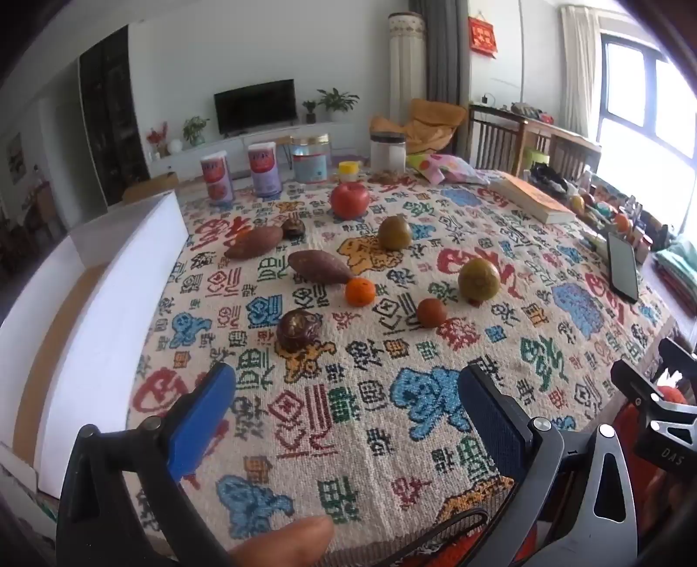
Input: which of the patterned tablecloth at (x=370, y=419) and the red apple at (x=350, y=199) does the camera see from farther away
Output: The red apple
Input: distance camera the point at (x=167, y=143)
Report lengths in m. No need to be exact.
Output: ~2.22 m
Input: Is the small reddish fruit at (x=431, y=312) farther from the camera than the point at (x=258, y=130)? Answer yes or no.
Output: No
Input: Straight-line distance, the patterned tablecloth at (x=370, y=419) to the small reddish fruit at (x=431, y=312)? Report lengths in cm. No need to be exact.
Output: ~12 cm
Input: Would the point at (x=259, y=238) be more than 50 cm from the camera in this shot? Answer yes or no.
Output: No
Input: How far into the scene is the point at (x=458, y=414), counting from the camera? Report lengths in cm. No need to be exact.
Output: ~20 cm
